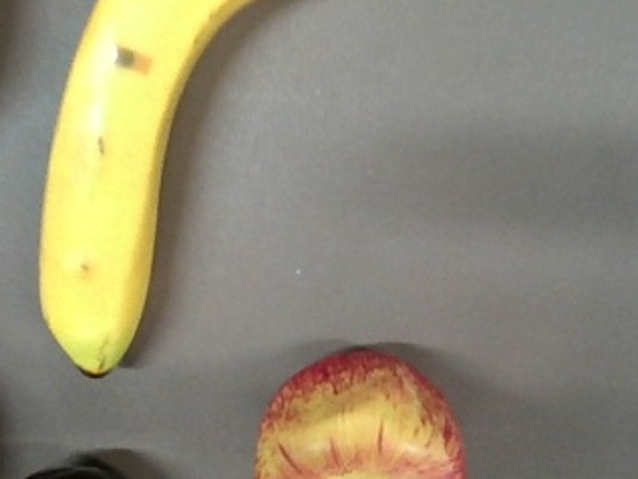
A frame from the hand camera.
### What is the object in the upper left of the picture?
a yellow banana

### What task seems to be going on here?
The camera seems to be looking down at fruit on a grey surface, perhaps to pick some up.

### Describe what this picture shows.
A yellow banana and a red and yellow apple lie on a plain grey surface, with part of a dark object at the bottom left edge.

### How much distance separates the camera from the point at (x=238, y=85)?
0.272 m.

### What distance separates the spot at (x=363, y=473) from the point at (x=304, y=405)?
0.028 m.

